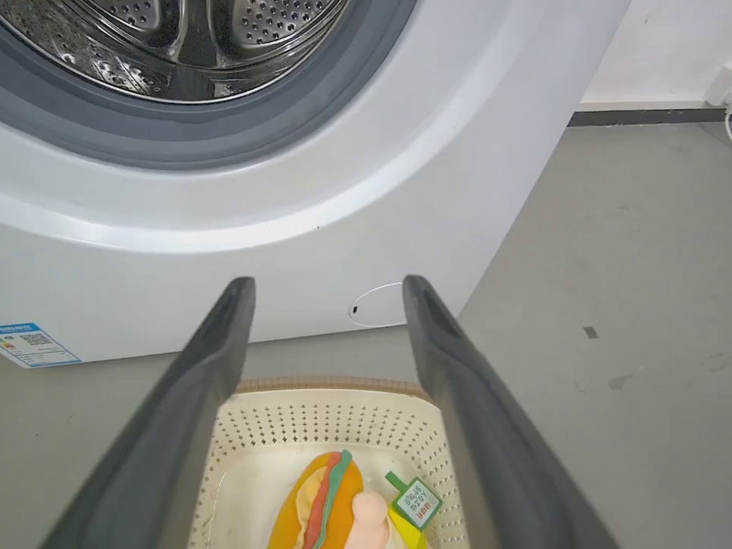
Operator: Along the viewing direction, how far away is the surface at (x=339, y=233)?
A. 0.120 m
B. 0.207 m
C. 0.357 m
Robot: C.
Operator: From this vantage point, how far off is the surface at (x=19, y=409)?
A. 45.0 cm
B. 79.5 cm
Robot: A.
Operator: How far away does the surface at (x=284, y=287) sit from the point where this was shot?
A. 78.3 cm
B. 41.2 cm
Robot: B.
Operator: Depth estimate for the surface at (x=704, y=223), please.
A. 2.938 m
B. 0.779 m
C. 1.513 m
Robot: B.
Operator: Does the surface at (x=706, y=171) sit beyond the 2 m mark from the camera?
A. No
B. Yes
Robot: A.
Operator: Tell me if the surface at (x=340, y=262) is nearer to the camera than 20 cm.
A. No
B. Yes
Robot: A.
